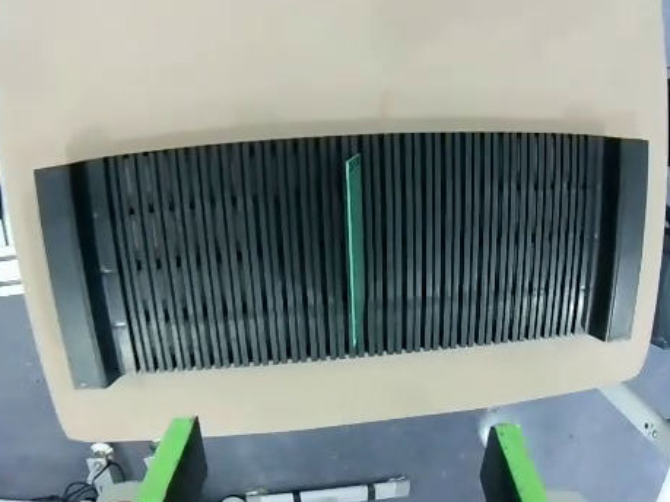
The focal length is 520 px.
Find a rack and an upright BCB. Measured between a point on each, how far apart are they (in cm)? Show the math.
Rack: pixel (162, 251), depth ≈ 38.7 cm
Upright BCB: pixel (353, 256), depth ≈ 39.2 cm
Gap in the image plane ≈ 14.7 cm
Depth gap = 39.2 − 38.7 = 0.5 cm
Total distance = √(gap in the image plane² + depth gap²) = √(14.7² + 0.5²) = 14.7 cm
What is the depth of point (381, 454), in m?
1.574
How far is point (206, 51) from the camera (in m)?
0.365
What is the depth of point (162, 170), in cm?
36.8
